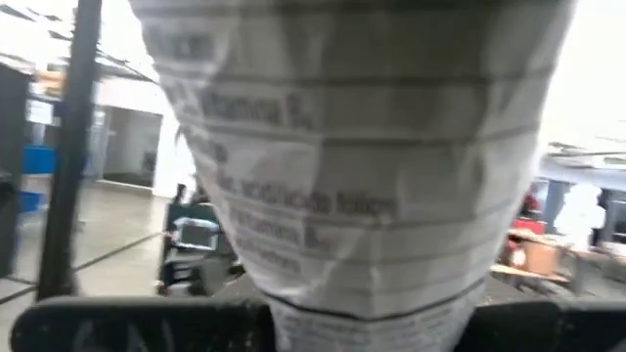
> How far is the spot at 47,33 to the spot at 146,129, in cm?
184.8 cm
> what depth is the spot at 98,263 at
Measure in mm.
3156 mm
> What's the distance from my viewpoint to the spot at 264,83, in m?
0.045 m
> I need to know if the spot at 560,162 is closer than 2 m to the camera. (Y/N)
N
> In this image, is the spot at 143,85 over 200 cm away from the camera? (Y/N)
Y
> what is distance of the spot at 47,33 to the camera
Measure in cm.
330.1 cm
